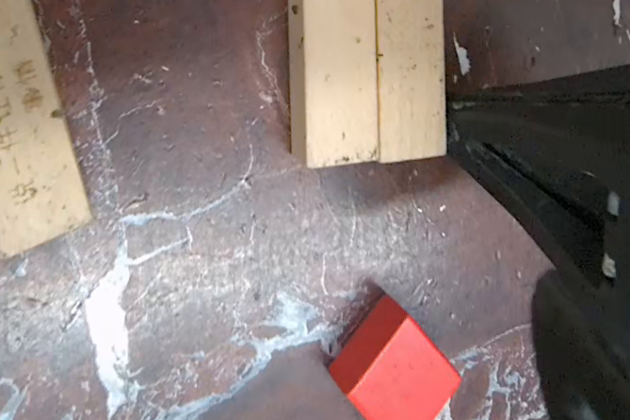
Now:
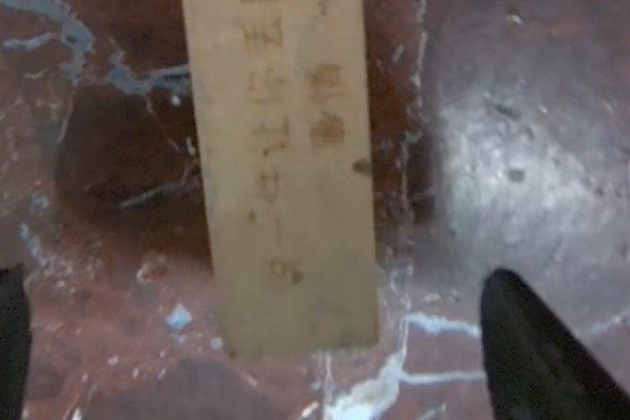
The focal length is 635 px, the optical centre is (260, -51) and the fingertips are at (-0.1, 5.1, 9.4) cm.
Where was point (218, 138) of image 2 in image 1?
out of view
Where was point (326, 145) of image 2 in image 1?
[33, 107]
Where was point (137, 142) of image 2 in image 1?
out of view
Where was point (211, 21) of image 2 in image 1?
out of view
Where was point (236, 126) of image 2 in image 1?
out of view
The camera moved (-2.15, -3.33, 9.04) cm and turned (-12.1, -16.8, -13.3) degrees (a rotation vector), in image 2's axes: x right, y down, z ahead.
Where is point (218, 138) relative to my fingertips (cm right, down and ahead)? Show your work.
Match in image 1: out of view, so can't triangulate
Depth by eye ≈ 9.1 cm
Right of the camera ≈ -0.6 cm
Down from the camera ≈ 2.5 cm
From the fingertips = (right, down, depth) - fingertips = (-0.6, 2.5, 9.1) - (-0.1, 5.1, 9.4) = (-0.5, -2.6, -0.3) cm
If I closed now, would that point be between the fingertips? no
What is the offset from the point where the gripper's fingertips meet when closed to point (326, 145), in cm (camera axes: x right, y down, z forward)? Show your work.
Match in image 1: (33, 107)
Lens distortion: small
Corrected for the turn = (33, 107) rotated by (12.1, 16.8, 13.3) degrees = (217, -66)
Parallax in y = -66 - 145 = -211 px
Pixels from centre = -66 - (-51) = -15 px
Depth = (focal length · move down - pixels from centre · move ahead) / parallax = (635 · (-3.33) - (-15) · 9.04) / (-211) = (-2114.55 - (-135.6)) / (-211) = -1978.95 / (-211) = 9.4 cm
Right of the camera ≈ 1.0 cm
Down from the camera ≈ 2.7 cm
From the fingertips = (right, down, depth) - fingertips = (1.0, 2.7, 9.4) - (-0.1, 5.1, 9.4) = (1.1, -2.4, 0.0) cm
If I closed now, would that point be between the fingertips? no
